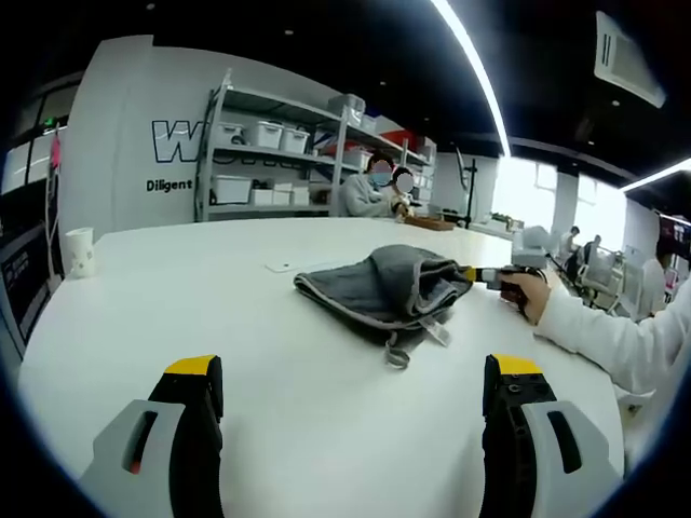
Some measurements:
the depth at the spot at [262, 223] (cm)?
~87.6 cm.
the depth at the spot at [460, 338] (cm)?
~25.2 cm.
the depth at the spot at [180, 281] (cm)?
~29.6 cm.
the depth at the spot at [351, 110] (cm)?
~254.5 cm.
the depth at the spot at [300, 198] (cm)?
~268.4 cm.
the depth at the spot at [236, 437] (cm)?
~10.1 cm.
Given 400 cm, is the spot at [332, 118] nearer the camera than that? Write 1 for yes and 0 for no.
1
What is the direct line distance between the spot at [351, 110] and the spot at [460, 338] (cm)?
~305.9 cm.
